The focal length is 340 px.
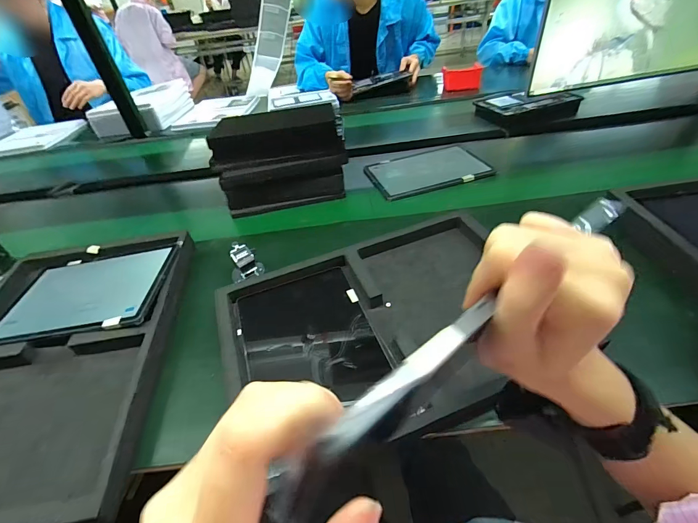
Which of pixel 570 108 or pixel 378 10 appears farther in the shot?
pixel 378 10

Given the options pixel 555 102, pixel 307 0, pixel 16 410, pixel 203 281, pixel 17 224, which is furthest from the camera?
pixel 307 0

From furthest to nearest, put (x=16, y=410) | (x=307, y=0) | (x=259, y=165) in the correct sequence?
(x=307, y=0), (x=259, y=165), (x=16, y=410)

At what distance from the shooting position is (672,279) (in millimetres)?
487

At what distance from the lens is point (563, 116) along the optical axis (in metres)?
1.134

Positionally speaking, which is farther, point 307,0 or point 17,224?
point 307,0

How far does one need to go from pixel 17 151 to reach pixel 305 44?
1.193 m

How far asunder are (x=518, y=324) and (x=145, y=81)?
2.165 meters

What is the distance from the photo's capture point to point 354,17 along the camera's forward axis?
4.826 ft

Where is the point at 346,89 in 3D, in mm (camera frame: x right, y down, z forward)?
(-8, -650, 1303)

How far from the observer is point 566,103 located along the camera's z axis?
43.15 inches

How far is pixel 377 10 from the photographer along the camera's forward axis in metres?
1.452

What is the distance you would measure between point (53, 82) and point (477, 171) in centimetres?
192.6

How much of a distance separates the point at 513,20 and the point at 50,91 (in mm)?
2236

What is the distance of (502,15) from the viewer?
1742 mm

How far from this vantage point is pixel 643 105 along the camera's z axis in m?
1.986

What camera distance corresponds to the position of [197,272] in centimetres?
61.0

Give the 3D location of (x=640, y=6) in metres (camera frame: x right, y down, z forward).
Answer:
(0.697, -0.608, 0.821)

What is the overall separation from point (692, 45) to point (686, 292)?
888 mm

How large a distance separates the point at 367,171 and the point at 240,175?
0.957 feet

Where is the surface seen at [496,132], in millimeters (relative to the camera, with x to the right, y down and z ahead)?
(417, -365, 977)

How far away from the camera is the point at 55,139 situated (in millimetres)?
1379

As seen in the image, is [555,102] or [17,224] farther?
[17,224]
